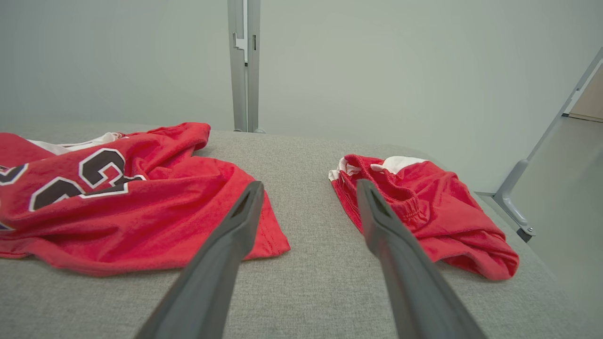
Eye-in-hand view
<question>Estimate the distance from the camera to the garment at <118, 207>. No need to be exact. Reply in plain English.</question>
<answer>That's 20 cm.</answer>
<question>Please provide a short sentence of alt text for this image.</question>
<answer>A gripper is positioned over a grey surface holding two red garments.</answer>
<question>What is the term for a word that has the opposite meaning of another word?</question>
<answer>An antonym</answer>
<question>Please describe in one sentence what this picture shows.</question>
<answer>Two red garments lie on a grey surface in front of a pale panel, with the two dark fingers of a gripper in the foreground.</answer>
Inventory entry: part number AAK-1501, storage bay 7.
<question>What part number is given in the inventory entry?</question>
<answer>AAK-1501</answer>
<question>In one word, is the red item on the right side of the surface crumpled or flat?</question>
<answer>Crumpled</answer>
